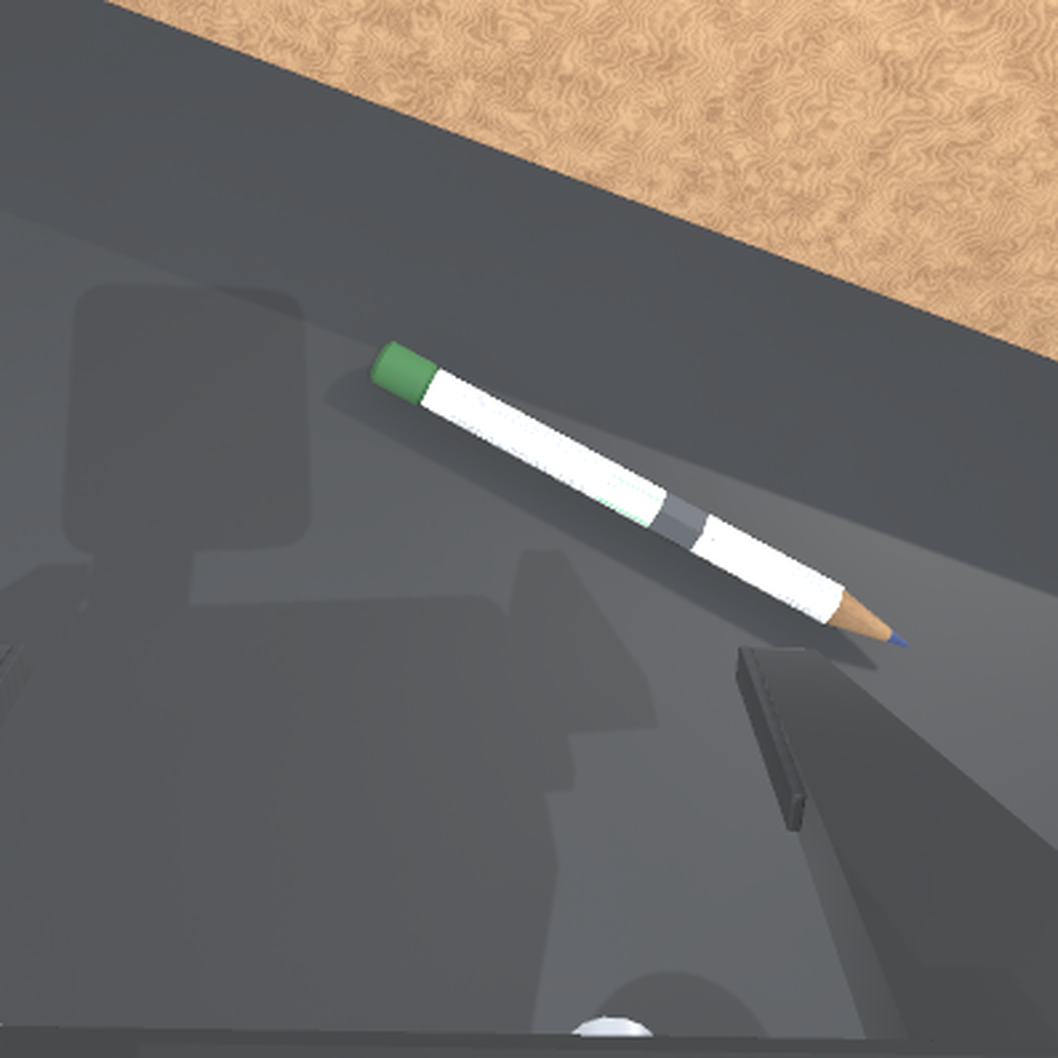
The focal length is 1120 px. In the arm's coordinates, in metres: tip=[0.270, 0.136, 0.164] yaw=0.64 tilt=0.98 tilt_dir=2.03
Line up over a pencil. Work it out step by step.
Pencil: at (624, 491)
Where the gripper would land, going straight down: (295, 801)
Offset right in the picture ≈ 0.057 m
Offset up in the picture ≈ 0.058 m
Picture right, in the arm's axes = (cos(yaw), sin(yaw)) = (cos(0.64), sin(0.64)) = (0.802, 0.597)
Picture up, in the arm's axes = (-sin(yaw), cos(yaw)) = (-0.597, 0.802)
Move = offset right × picture right + offset up × picture up = 0.057 × (0.802, 0.597) + 0.058 × (-0.597, 0.802) = (0.011, 0.081) m
New position = tip + move = (0.270, 0.136) + (0.011, 0.081) = (0.281, 0.217) m
Distance to move = √(0.011² + 0.081²) = 0.082 m
Already lined up (within 0.02 m)? 0.082 ≥ 0.02, so no
